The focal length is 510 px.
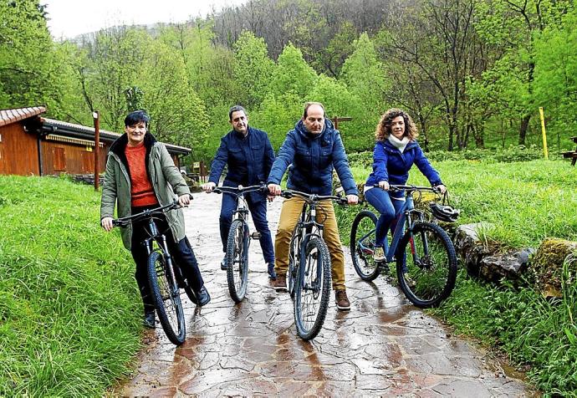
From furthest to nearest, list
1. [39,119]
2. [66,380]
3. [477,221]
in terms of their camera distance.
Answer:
[39,119] > [477,221] > [66,380]

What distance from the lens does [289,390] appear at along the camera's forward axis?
134 inches

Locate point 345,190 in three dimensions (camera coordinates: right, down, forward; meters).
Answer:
(0.53, -0.08, 4.77)

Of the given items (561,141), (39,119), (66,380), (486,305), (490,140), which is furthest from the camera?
(490,140)

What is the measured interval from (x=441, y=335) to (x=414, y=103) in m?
29.2

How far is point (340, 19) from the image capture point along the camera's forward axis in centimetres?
5984

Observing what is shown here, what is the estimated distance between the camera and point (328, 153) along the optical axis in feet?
16.4

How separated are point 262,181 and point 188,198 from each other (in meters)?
1.99

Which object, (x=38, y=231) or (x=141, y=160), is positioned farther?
(x=38, y=231)

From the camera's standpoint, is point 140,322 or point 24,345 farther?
point 140,322

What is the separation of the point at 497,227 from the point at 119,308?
3.63 m

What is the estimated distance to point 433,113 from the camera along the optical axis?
31.8 meters

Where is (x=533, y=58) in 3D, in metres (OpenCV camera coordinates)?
(11.24, -6.48, 23.48)

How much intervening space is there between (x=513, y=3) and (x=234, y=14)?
46.5 metres

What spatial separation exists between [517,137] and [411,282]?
96.3 ft

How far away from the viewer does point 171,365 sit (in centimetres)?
394

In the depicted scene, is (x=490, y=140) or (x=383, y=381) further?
(x=490, y=140)

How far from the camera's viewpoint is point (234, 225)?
17.8 feet

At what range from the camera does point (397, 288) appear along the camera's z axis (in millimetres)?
5758

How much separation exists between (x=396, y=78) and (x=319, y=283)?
29845 mm

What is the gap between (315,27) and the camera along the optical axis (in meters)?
58.4

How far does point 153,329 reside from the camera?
480cm

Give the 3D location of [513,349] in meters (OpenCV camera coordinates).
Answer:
(1.64, 1.11, 3.74)
